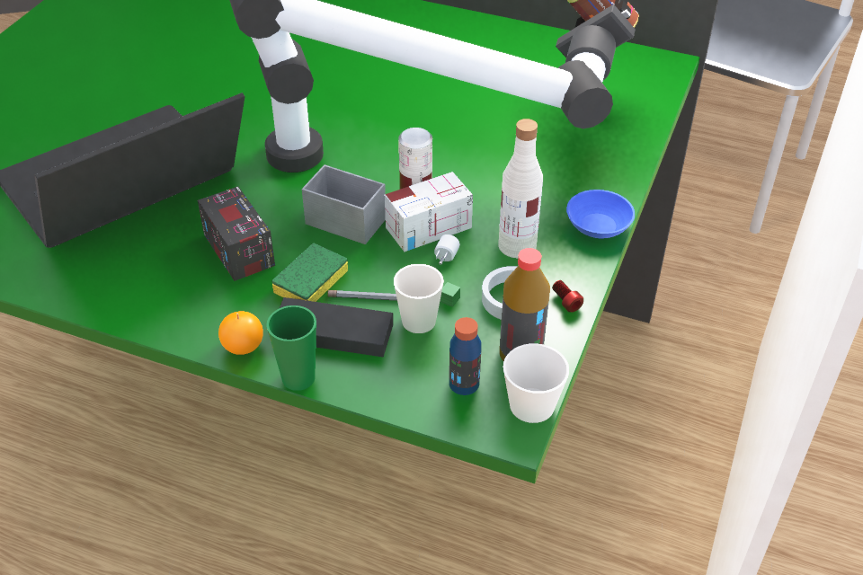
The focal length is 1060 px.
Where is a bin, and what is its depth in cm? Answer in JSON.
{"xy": [342, 212], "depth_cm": 165.2}
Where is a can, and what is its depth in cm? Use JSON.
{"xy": [414, 156], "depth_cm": 165.2}
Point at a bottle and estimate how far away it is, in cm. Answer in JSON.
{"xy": [524, 304], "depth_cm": 140.1}
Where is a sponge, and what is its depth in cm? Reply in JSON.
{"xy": [310, 274], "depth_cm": 159.0}
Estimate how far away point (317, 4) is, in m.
1.610
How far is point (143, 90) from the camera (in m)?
1.981
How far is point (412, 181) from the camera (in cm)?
168.6
